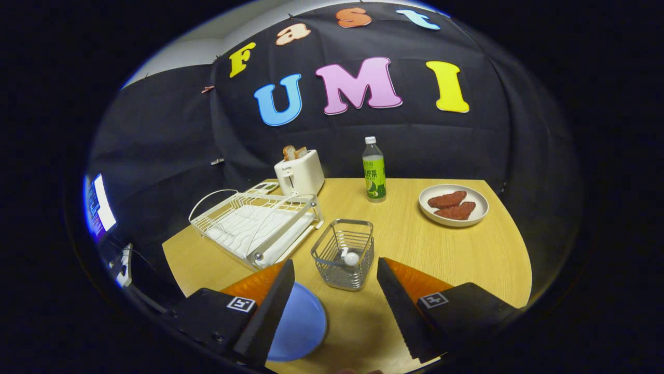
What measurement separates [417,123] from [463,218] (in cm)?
48.6

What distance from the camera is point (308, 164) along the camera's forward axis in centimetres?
57.6

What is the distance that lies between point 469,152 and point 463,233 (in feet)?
1.701

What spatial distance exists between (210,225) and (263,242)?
1.366 ft

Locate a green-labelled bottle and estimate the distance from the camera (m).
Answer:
[374, 171], 0.466 m

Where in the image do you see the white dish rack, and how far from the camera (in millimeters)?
[257, 224], 486 millimeters

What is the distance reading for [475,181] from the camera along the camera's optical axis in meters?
0.476

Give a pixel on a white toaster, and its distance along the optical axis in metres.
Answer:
(299,172), 0.543 metres

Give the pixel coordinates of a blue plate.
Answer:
(301,324)

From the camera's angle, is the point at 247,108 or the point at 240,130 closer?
the point at 247,108

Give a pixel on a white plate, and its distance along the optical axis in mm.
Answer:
(453, 204), 383 mm

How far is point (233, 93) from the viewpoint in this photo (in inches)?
30.35

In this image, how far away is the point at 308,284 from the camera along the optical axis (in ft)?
0.897

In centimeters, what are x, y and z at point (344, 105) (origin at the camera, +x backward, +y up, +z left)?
(-64.3, 44.0, -3.3)

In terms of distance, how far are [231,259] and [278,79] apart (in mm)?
939

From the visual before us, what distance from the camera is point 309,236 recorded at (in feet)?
1.386

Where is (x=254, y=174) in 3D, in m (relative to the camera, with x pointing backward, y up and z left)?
(-1.024, 0.148, 0.541)

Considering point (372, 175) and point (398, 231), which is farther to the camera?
point (372, 175)

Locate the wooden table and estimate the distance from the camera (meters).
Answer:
(456, 254), 0.245 meters

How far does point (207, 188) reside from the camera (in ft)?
3.031

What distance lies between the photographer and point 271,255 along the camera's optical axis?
13.24 inches

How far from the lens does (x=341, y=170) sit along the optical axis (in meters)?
0.806
